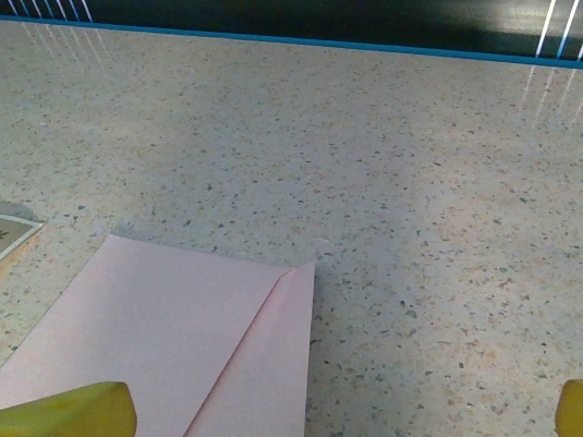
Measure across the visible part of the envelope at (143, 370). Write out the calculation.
True span ≈ 13.4 cm
Edge pixels: (7, 362), (305, 380)
Apparent span = √((305 − 7)² + (380 − 362)²) = 299 px
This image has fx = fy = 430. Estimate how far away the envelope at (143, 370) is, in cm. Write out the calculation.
Depth = focal length × true span / apparent span = 430 × 13.4 / 299 = 19.3 cm
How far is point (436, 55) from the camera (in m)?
0.396
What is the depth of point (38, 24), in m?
0.475
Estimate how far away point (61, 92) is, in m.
0.363
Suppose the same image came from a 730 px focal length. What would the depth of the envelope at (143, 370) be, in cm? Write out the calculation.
Depth = focal length × true span / apparent span = 730 × 13.4 / 299 = 32.7 cm
